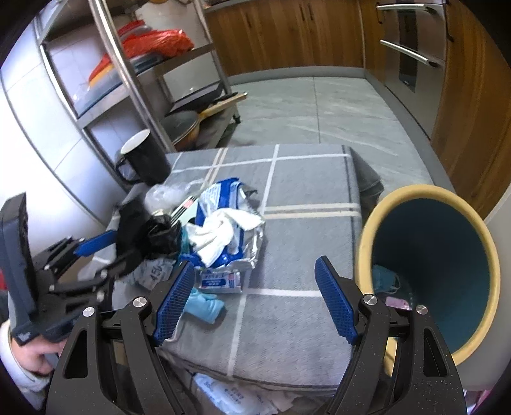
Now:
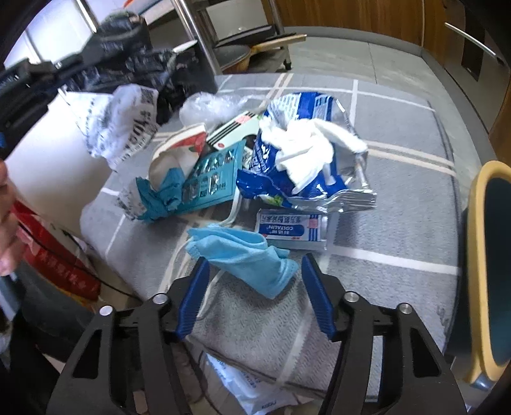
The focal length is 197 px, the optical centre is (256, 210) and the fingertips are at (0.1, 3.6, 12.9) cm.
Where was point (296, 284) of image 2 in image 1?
[227, 314]
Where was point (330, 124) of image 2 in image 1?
[233, 211]
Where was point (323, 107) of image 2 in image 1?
[234, 193]
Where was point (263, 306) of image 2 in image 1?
[210, 329]
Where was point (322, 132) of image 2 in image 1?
[228, 218]
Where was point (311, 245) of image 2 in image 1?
[231, 290]
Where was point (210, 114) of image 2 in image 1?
[166, 202]
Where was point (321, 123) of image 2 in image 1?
[228, 211]
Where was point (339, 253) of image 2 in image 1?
[252, 293]
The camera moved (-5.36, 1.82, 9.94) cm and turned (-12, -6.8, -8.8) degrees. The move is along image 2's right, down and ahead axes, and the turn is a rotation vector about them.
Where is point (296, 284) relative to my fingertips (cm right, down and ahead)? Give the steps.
Match in image 1: (227, 314)
Lens distortion: too large to triangulate
Estimated depth ≈ 13.9 cm
Right of the camera ≈ 3.0 cm
Down from the camera ≈ 5.6 cm
From the fingertips = (right, down, depth) - fingertips = (3.0, 5.6, 13.9) - (0.1, 3.6, 12.9) = (2.9, 2.0, 1.0) cm
If I closed now, would that point be between the fingertips? no
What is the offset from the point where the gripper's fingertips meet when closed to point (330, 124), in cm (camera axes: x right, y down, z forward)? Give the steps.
Match in image 1: (233, 211)
Lens distortion: too large to triangulate
Estimated depth ≈ 13.9 cm
Right of the camera ≈ 5.9 cm
Down from the camera ≈ -6.8 cm
From the fingertips = (right, down, depth) - fingertips = (5.9, -6.8, 13.9) - (0.1, 3.6, 12.9) = (5.8, -10.4, 1.0) cm
If I closed now, would that point be between the fingertips? no
